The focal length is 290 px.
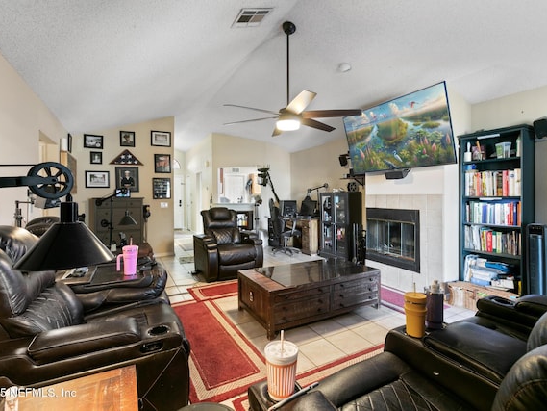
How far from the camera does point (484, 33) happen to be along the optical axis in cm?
262

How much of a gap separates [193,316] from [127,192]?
11.0 ft

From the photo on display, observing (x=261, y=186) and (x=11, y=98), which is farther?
(x=261, y=186)

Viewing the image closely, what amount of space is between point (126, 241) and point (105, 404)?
468 centimetres

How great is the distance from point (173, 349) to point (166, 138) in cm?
555

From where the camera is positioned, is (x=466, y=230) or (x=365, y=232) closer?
(x=466, y=230)

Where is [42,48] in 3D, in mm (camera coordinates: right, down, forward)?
(-1718, -1167, 2197)

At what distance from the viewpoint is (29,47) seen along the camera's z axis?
216cm

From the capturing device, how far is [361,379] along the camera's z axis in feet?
4.20

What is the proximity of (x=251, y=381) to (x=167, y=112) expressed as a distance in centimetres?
505

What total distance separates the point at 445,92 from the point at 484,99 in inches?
37.6

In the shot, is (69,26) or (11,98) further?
(11,98)

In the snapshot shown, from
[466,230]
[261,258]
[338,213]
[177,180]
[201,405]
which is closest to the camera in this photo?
[201,405]

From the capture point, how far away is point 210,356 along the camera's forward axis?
2336 millimetres

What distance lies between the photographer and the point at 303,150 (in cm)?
751

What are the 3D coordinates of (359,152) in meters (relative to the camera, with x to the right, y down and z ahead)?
(1.32, -0.82, 4.46)

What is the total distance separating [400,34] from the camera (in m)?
2.89

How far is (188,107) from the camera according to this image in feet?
18.3

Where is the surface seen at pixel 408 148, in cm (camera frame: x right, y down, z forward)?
(175, -74, 374)

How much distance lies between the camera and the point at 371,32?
2.95m

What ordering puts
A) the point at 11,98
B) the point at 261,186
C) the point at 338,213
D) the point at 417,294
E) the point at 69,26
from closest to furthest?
the point at 417,294, the point at 69,26, the point at 11,98, the point at 338,213, the point at 261,186

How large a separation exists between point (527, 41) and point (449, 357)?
9.87ft

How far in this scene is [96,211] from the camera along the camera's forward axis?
533 cm
